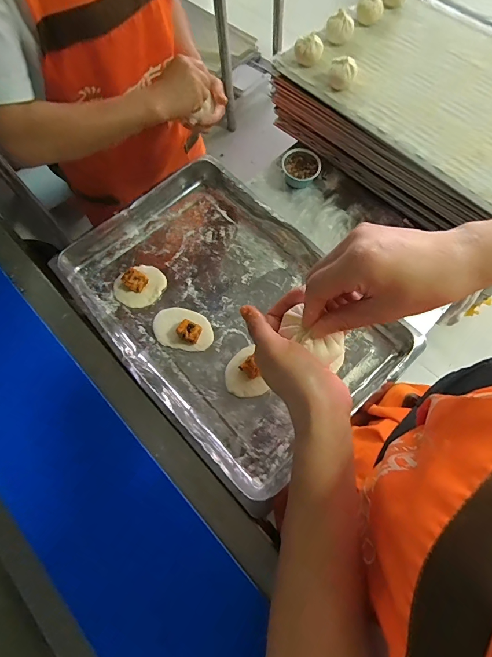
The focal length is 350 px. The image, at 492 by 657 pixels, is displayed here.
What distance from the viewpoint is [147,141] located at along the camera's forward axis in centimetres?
70.5

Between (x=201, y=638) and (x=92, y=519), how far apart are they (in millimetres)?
252

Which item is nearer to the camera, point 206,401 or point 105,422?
point 206,401

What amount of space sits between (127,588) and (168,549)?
0.099 metres

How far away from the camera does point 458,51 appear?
68.3 centimetres

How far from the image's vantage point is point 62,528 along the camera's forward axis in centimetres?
54.1

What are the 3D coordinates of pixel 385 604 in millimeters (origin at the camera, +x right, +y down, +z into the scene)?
(84, 165, 208)

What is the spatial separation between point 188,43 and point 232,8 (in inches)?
68.38

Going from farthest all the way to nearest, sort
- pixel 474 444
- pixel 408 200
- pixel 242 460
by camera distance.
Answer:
pixel 408 200
pixel 242 460
pixel 474 444

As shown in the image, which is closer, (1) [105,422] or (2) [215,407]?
(2) [215,407]

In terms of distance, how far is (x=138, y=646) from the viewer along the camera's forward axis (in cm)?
48.1

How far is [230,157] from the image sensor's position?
6.051ft

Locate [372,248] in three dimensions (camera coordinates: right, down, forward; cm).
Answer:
(8.3, -5.3, 22.8)

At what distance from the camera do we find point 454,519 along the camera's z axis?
0.178 metres

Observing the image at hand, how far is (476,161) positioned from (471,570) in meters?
0.663

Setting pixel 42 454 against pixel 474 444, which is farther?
pixel 42 454

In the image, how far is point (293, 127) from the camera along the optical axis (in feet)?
2.575

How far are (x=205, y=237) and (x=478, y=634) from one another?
677mm

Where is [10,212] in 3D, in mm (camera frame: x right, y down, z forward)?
(-913, -448, 1347)

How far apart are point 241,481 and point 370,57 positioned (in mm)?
834

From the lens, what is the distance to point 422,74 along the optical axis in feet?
2.216

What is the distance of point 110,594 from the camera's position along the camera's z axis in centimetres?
51.1

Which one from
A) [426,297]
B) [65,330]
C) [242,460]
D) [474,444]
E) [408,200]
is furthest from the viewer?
[408,200]
